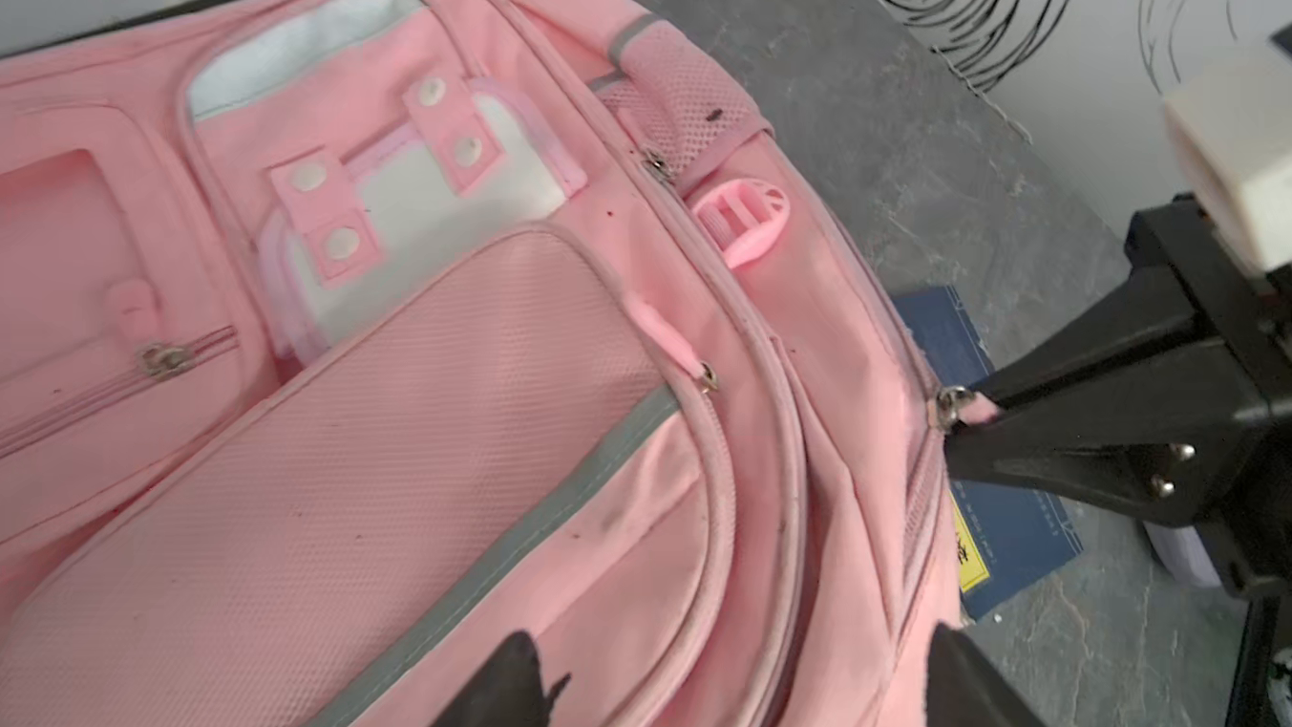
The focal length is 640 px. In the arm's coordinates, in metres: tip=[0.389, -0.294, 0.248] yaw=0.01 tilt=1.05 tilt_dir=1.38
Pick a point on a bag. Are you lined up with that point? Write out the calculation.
Bag: pixel (366, 324)
Where the gripper would land if lowered vertically: (617, 684)
Offset right in the picture ≈ -0.097 m
Offset up in the picture ≈ 0.115 m
Picture right, in the arm's axes = (cos(yaw), sin(yaw)) = (cos(0.01), sin(0.01)) = (1.000, 0.010)
Picture up, in the arm's axes = (-sin(yaw), cos(yaw)) = (-0.010, 1.000)
Move = offset right × picture right + offset up × picture up = -0.097 × (1.000, 0.010) + 0.115 × (-0.010, 1.000) = (-0.098, 0.114) m
Target = tip + move = (0.389, -0.294) + (-0.098, 0.114) = (0.291, -0.180) m
Distance to move = √((-0.098)² + 0.114²) = 0.150 m
Lined up (within 0.02 m)? 0.150 ≥ 0.02, so no
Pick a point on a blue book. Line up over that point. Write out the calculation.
Blue book: pixel (1015, 535)
Where the gripper would land if lowered vertically: (617, 684)
Offset right in the picture ≈ 0.259 m
Offset up in the picture ≈ 0.077 m
Picture right, in the arm's axes = (cos(yaw), sin(yaw)) = (cos(0.01), sin(0.01)) = (1.000, 0.010)
Picture up, in the arm's axes = (-sin(yaw), cos(yaw)) = (-0.010, 1.000)
Move = offset right × picture right + offset up × picture up = 0.259 × (1.000, 0.010) + 0.077 × (-0.010, 1.000) = (0.258, 0.080) m
Target = tip + move = (0.389, -0.294) + (0.258, 0.080) = (0.647, -0.214) m
Distance to move = √(0.258² + 0.080²) = 0.270 m
Lined up before moving (within 0.02 m)? 0.270 ≥ 0.02, so no
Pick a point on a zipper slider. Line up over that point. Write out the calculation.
Zipper slider: pixel (162, 360)
Where the gripper would land if lowered vertically: (617, 684)
Offset right in the picture ≈ -0.165 m
Offset up in the picture ≈ 0.102 m
Picture right, in the arm's axes = (cos(yaw), sin(yaw)) = (cos(0.01), sin(0.01)) = (1.000, 0.010)
Picture up, in the arm's axes = (-sin(yaw), cos(yaw)) = (-0.010, 1.000)
Move = offset right × picture right + offset up × picture up = -0.165 × (1.000, 0.010) + 0.102 × (-0.010, 1.000) = (-0.166, 0.100) m
Target = tip + move = (0.389, -0.294) + (-0.166, 0.100) = (0.223, -0.194) m
Distance to move = √((-0.166)² + 0.100²) = 0.194 m
Lined up before moving (within 0.02 m)? 0.194 ≥ 0.02, so no
